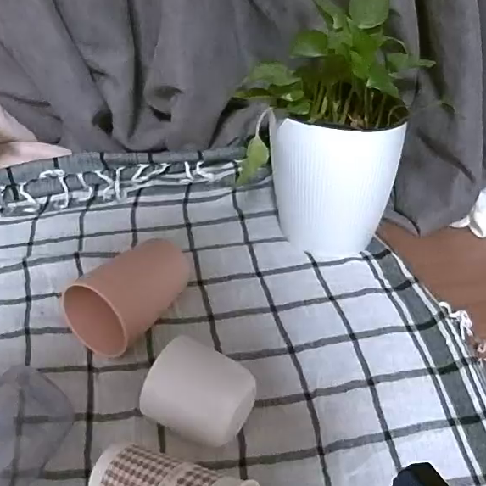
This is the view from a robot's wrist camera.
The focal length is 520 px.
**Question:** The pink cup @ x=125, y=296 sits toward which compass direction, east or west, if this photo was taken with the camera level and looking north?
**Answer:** west

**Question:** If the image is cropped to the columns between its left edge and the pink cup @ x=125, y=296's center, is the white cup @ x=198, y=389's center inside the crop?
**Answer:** no

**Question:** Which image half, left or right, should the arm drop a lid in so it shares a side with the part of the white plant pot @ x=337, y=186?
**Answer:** right

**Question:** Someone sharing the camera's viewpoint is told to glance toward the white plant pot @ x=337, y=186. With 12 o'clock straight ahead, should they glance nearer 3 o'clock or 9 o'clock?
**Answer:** 3 o'clock

